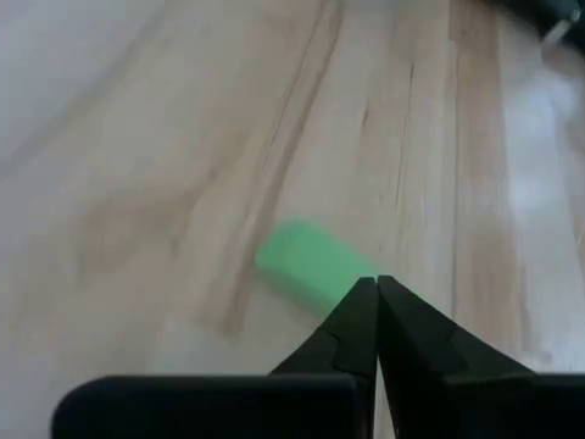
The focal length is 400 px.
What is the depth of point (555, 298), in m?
0.184
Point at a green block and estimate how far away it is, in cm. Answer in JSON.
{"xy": [310, 259], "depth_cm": 13.0}
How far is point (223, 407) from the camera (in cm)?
3.5
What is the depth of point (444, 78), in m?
0.232
